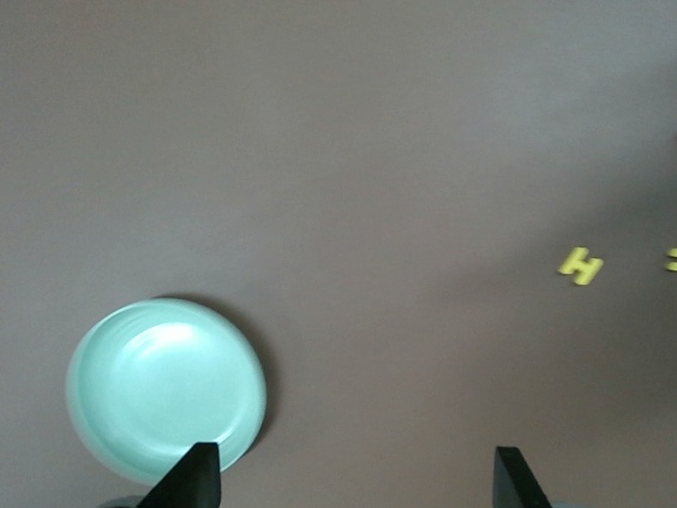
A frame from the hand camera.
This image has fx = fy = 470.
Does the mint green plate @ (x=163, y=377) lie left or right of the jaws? Left.
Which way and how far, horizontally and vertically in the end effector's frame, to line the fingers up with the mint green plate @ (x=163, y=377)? Left 23.1 centimetres, down 5.7 centimetres.
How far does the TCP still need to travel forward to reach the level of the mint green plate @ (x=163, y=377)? 32.9 centimetres.
